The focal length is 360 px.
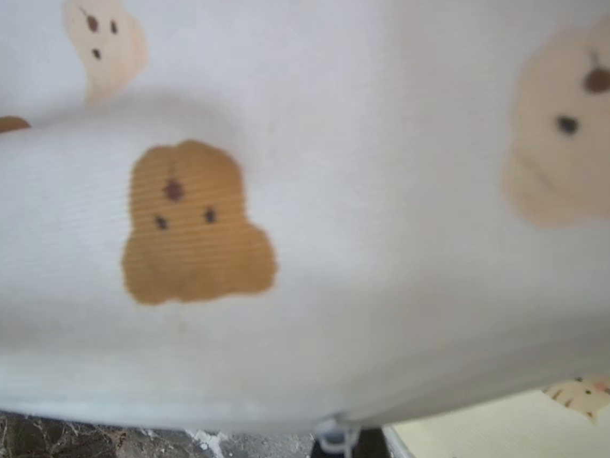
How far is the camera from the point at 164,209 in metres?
0.10

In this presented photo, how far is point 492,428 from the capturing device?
152 mm

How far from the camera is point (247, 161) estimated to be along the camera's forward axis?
0.300ft

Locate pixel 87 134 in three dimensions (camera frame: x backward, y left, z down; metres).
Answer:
(-0.112, 0.062, -0.026)

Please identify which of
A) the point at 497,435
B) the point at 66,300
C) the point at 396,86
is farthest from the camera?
the point at 497,435

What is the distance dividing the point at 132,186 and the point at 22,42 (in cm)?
9.6

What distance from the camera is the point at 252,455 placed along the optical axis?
263 mm

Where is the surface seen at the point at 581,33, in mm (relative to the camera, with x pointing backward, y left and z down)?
(-69, -60, -39)

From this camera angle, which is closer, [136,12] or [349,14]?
[349,14]

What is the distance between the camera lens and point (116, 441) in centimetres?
30.8

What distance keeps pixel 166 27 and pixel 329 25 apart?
55mm

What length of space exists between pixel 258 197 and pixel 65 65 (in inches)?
3.94

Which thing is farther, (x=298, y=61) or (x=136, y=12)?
(x=136, y=12)

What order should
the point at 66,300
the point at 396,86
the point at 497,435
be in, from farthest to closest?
the point at 497,435 > the point at 66,300 > the point at 396,86

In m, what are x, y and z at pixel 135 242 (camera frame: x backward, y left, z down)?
(-0.100, 0.043, 0.003)

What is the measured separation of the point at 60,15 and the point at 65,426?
12.28 inches

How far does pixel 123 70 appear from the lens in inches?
4.72

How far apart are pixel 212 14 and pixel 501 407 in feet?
0.57

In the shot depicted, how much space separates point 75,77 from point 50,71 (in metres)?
0.01

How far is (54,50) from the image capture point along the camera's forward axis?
140 mm

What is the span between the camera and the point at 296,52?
8.7cm

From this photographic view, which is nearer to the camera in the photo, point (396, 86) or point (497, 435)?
point (396, 86)

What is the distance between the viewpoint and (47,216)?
111 mm
